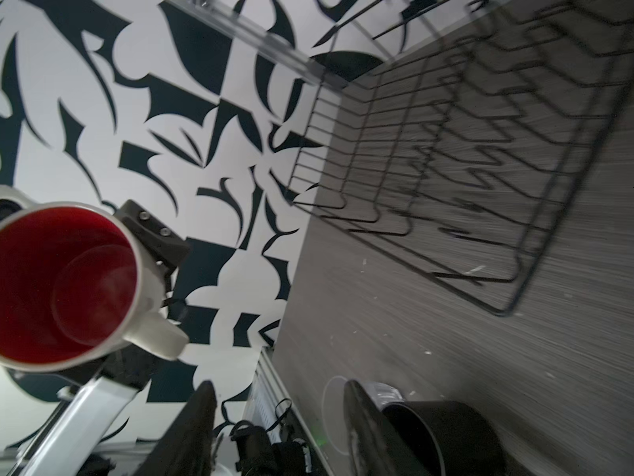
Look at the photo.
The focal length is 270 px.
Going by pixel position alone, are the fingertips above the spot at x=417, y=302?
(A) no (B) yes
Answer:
(A) no
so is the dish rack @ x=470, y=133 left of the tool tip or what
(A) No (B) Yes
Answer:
(A) No
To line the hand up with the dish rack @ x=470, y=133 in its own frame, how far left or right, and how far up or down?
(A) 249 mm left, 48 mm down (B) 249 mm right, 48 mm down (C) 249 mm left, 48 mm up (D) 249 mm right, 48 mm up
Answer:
(D) 249 mm right, 48 mm up
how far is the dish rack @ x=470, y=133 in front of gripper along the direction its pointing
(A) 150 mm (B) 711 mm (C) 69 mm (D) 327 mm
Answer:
(D) 327 mm
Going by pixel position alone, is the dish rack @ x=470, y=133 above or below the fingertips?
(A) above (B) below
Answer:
(A) above
